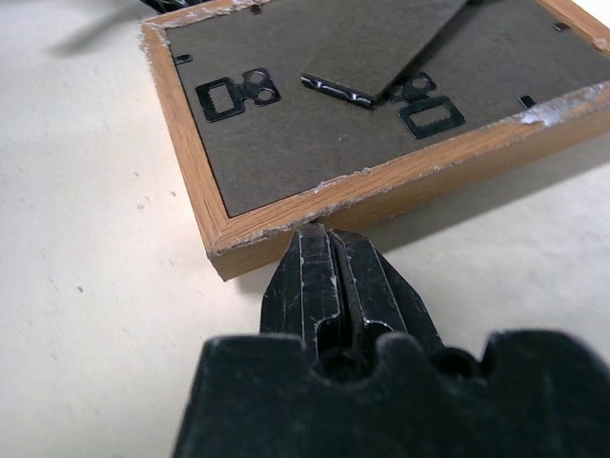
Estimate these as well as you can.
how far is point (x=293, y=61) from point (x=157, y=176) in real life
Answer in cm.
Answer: 7.3 centimetres.
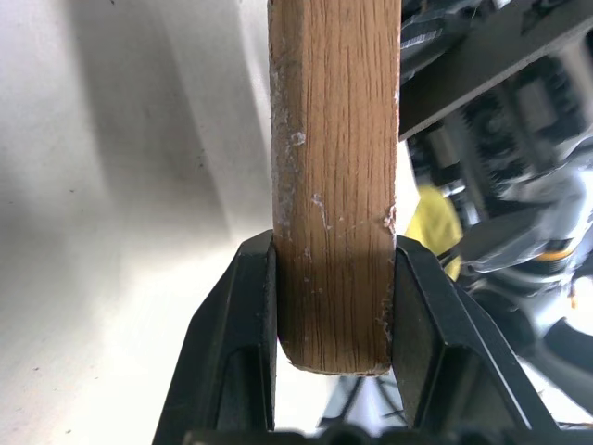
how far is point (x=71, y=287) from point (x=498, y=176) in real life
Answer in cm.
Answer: 15.3 centimetres.
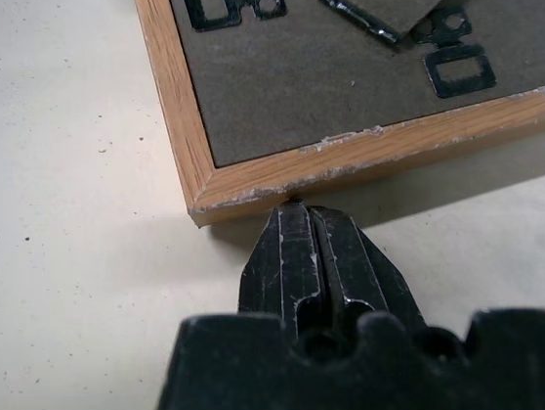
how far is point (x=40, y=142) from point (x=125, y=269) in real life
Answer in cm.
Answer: 5.7 centimetres.
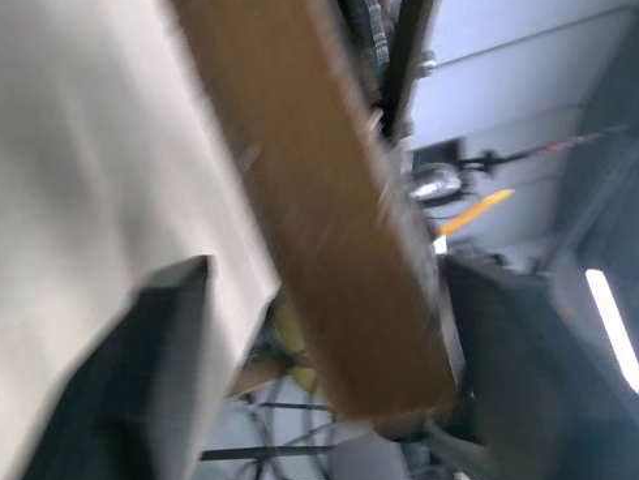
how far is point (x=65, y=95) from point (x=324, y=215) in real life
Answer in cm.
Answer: 20.1 centimetres.
